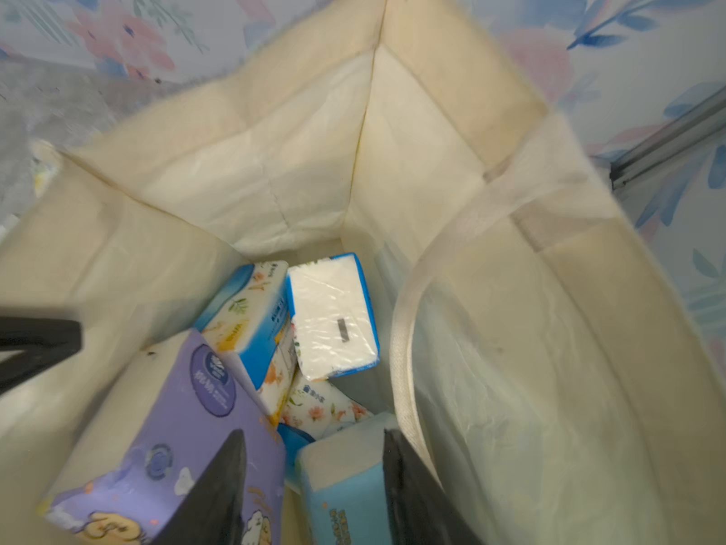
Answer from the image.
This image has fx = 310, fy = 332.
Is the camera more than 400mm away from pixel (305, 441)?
No.
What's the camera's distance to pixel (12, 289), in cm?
Approximately 9.7cm.
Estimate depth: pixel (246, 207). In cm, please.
Approximately 21.8cm.
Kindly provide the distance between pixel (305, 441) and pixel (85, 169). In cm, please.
Approximately 24.5cm.
